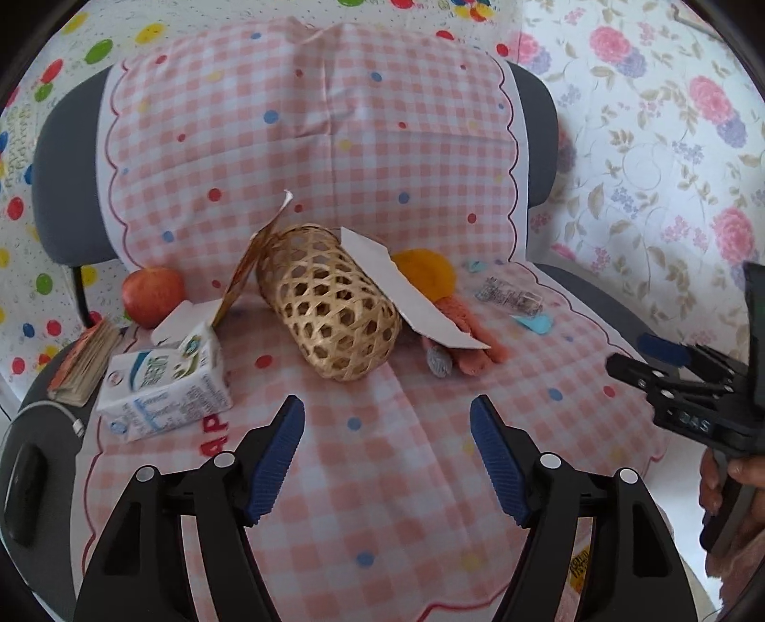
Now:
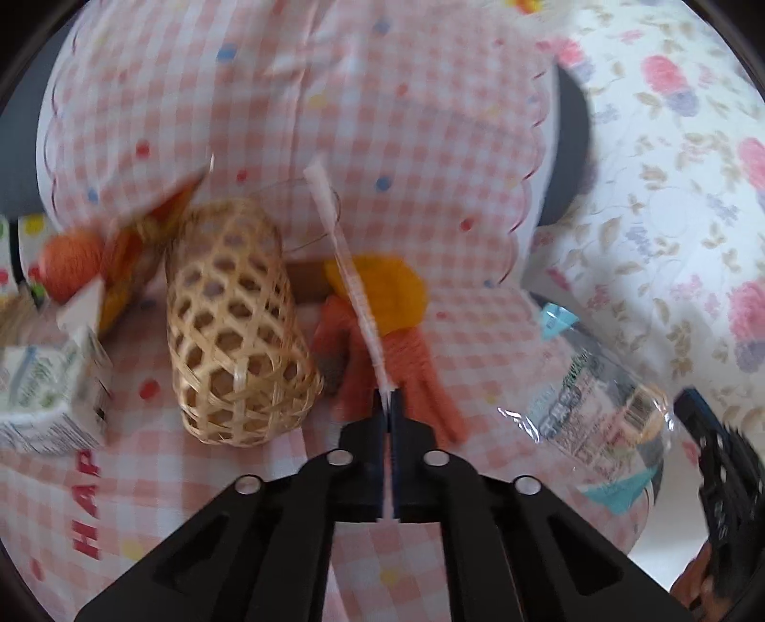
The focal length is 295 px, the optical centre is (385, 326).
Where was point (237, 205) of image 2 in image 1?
[311, 225]
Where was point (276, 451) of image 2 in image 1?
[373, 382]
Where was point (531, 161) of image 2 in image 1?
[513, 156]
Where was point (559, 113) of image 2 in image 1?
[525, 110]
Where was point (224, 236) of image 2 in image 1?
[311, 244]
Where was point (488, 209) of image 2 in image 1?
[486, 202]
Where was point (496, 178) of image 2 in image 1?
[487, 176]
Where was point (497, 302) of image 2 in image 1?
[509, 273]
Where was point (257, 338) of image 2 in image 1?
[362, 291]
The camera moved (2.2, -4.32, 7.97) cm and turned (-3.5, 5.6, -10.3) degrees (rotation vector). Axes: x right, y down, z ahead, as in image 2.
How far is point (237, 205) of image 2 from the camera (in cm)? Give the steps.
Same point in image 1: (311, 225)
Lens distortion: too large to triangulate
Depth by eye: about 16.4 cm
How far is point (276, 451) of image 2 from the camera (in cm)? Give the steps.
Same point in image 1: (373, 382)
Lens distortion: too large to triangulate
Depth by eye: about 13.7 cm
